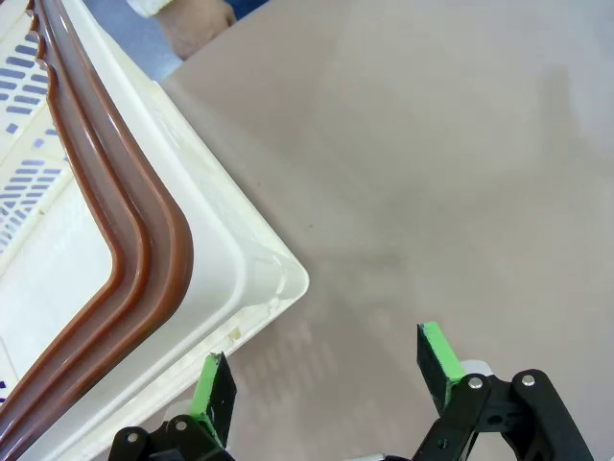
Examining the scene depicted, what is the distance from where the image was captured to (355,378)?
263 millimetres

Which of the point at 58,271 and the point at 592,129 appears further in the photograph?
the point at 58,271

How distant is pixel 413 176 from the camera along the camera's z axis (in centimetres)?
26.7

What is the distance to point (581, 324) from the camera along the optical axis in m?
0.241

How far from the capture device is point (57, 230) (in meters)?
0.300

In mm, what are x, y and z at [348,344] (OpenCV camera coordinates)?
(28, 76, 267)

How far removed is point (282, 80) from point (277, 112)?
3.3 cm

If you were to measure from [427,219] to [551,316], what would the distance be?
0.465 ft

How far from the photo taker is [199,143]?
27.3cm

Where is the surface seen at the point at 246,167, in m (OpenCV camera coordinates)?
(-0.055, -0.066, 0.274)

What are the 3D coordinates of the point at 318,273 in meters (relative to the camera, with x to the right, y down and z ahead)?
(0.004, 0.019, 0.271)

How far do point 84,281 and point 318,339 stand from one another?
233 mm

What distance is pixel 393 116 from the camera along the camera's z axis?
267 millimetres

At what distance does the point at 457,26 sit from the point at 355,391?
1.130 ft

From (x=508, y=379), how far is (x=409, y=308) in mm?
110

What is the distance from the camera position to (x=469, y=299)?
0.846 feet

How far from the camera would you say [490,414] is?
0.090 metres

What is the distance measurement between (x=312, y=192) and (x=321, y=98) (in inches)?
3.23

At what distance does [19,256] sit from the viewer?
1.001ft
